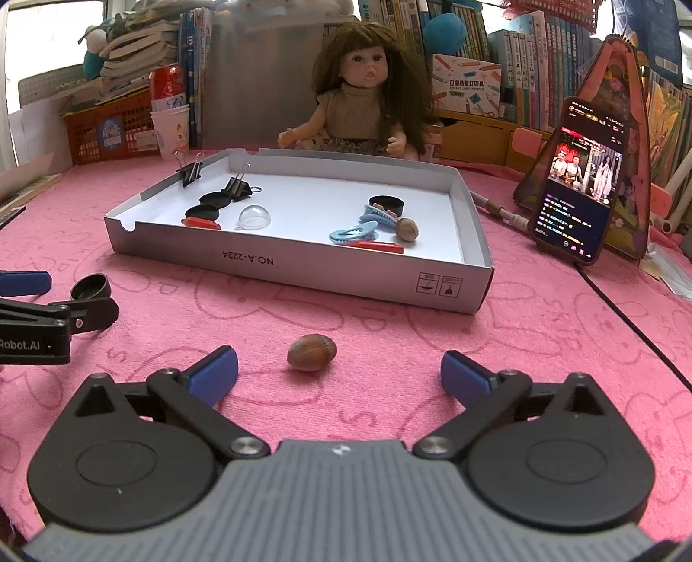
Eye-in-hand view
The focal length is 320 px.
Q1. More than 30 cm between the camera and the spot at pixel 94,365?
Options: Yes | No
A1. No

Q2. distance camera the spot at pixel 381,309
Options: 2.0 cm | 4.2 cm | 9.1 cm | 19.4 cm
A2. 19.4 cm

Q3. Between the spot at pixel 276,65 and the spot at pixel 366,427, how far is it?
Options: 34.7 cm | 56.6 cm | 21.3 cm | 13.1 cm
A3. 56.6 cm

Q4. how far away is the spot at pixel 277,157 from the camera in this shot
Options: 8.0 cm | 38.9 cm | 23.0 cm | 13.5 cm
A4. 38.9 cm

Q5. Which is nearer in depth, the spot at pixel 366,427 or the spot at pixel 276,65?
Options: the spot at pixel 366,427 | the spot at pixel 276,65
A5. the spot at pixel 366,427

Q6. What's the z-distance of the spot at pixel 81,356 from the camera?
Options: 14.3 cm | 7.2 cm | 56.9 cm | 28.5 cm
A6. 14.3 cm

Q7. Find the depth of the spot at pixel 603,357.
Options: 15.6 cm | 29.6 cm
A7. 15.6 cm

